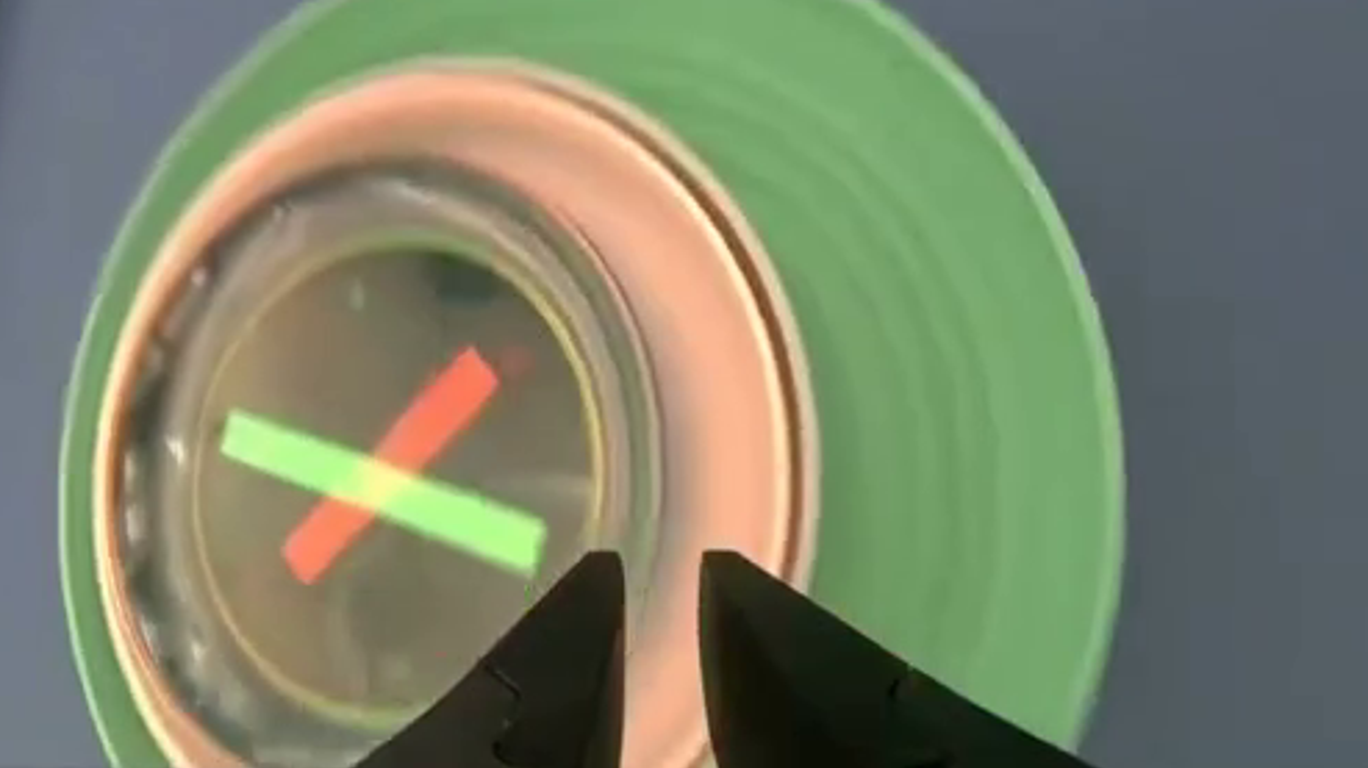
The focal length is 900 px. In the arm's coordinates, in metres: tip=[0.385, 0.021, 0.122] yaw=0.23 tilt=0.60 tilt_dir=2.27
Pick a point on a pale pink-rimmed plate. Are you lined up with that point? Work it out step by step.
Pale pink-rimmed plate: pixel (750, 359)
Spot straight below the gripper: (766, 608)
Offset right in the image ≈ 0.005 m
Offset up in the image ≈ 0.049 m
Image right, in the arm's axes = (cos(yaw), sin(yaw)) = (cos(0.23), sin(0.23)) = (0.974, 0.228)
Image up, in the arm's axes = (-sin(yaw), cos(yaw)) = (-0.228, 0.974)
Move = offset right × image right + offset up × image up = 0.005 × (0.974, 0.228) + 0.049 × (-0.228, 0.974) = (-0.006, 0.049) m
Target = tip + move = (0.385, 0.021) + (-0.006, 0.049) = (0.379, 0.070) m
Length of the move = √((-0.006)² + 0.049²) = 0.049 m
Lined up (within 0.02 m)? 0.049 ≥ 0.02, so no
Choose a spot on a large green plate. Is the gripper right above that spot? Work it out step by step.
Large green plate: pixel (933, 359)
Spot straight below the gripper: (766, 608)
Offset right in the image ≈ 0.040 m
Offset up in the image ≈ 0.049 m
Image right, in the arm's axes = (cos(yaw), sin(yaw)) = (cos(0.23), sin(0.23)) = (0.974, 0.228)
Image up, in the arm's axes = (-sin(yaw), cos(yaw)) = (-0.228, 0.974)
Move = offset right × image right + offset up × image up = 0.040 × (0.974, 0.228) + 0.049 × (-0.228, 0.974) = (0.028, 0.057) m
Target = tip + move = (0.385, 0.021) + (0.028, 0.057) = (0.413, 0.078) m
Length of the move = √(0.028² + 0.057²) = 0.064 m
Lined up (within 0.02 m)? 0.064 ≥ 0.02, so no
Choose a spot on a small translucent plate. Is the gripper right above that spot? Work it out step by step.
Small translucent plate: pixel (375, 469)
Spot straight below the gripper: (766, 608)
Offset right in the image ≈ -0.091 m
Offset up in the image ≈ 0.035 m
Image right, in the arm's axes = (cos(yaw), sin(yaw)) = (cos(0.23), sin(0.23)) = (0.974, 0.228)
Image up, in the arm's axes = (-sin(yaw), cos(yaw)) = (-0.228, 0.974)
Move = offset right × image right + offset up × image up = -0.091 × (0.974, 0.228) + 0.035 × (-0.228, 0.974) = (-0.097, 0.013) m
Target = tip + move = (0.385, 0.021) + (-0.097, 0.013) = (0.288, 0.034) m
Length of the move = √((-0.097)² + 0.013²) = 0.098 m
Lined up (within 0.02 m)? 0.098 ≥ 0.02, so no
